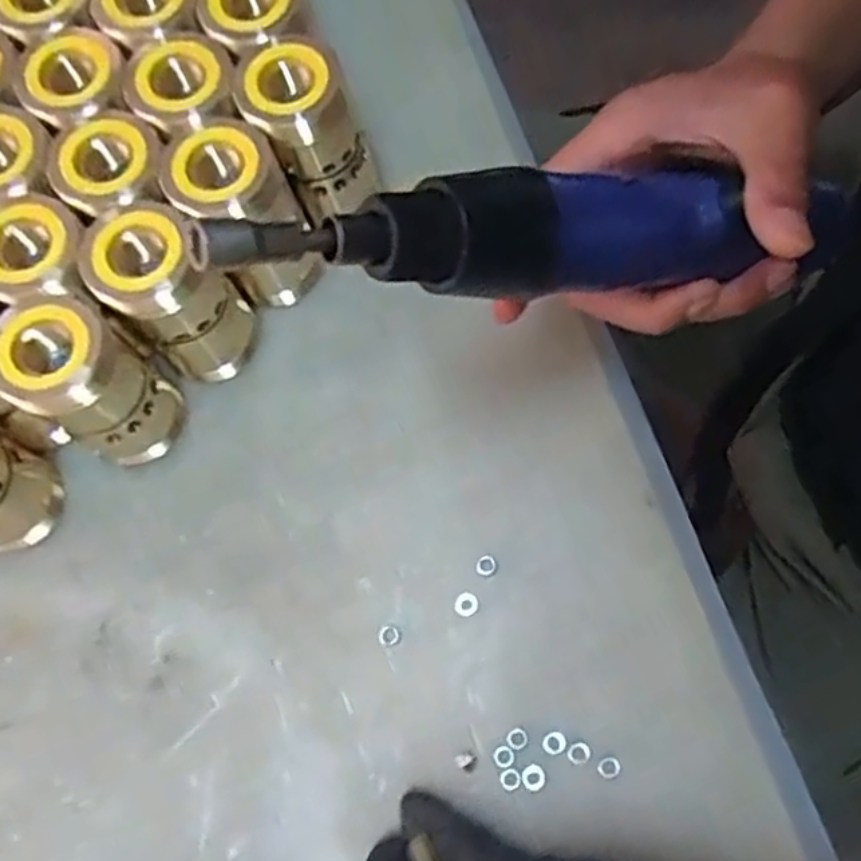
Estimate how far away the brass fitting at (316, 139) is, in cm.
34.2
